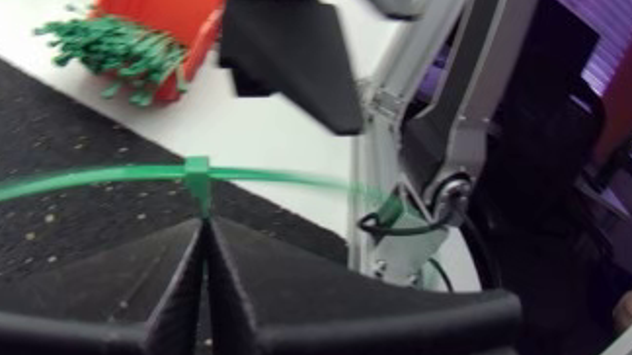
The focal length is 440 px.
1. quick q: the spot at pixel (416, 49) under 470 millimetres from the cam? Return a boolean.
false
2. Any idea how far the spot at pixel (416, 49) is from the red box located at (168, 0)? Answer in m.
0.421 metres
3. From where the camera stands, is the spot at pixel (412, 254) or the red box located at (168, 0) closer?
the spot at pixel (412, 254)
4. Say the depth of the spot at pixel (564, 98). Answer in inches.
49.2 inches
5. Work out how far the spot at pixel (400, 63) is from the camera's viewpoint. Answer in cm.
74.5 centimetres
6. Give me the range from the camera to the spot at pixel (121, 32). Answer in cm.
43.5 centimetres
